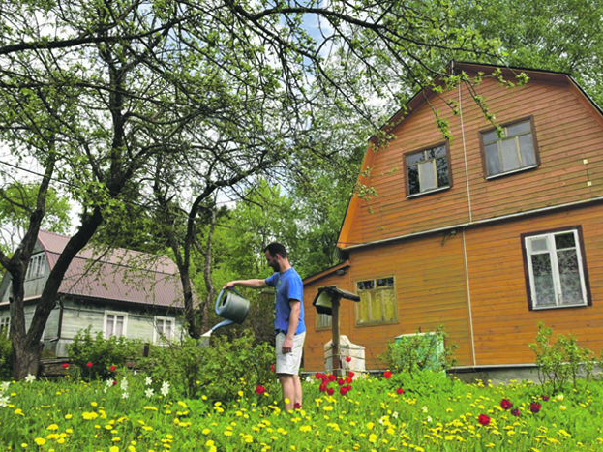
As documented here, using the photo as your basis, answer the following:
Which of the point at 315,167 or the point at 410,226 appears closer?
the point at 315,167

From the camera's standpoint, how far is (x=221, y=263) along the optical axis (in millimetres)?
32577

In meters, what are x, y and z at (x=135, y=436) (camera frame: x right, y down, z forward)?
(-1.28, 1.63, 4.02)

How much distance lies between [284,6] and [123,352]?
38.1 feet

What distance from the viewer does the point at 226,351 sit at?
5.74 meters

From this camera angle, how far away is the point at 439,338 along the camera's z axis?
9.16 metres

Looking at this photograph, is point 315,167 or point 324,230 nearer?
point 315,167

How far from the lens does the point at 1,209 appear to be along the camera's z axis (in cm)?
2787

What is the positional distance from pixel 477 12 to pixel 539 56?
3215 millimetres

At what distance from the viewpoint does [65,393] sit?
5.87 metres

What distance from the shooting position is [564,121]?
11.9 m

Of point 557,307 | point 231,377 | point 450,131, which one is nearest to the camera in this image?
point 231,377

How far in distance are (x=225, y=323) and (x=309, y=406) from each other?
4.20ft

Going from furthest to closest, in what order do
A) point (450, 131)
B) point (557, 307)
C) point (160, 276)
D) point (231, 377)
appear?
point (160, 276) > point (450, 131) > point (557, 307) > point (231, 377)

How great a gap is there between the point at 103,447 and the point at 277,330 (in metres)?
2.14

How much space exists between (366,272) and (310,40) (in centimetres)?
1006

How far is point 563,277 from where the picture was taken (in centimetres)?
1106

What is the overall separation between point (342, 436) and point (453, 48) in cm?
350

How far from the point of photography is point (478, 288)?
12.3 m

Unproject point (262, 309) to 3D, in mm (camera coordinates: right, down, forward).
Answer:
(-1673, 3599, 22411)

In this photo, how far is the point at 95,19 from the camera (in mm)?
5995

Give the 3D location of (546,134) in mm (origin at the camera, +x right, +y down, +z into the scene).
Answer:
(5736, -2154, 12125)

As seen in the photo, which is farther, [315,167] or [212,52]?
[315,167]
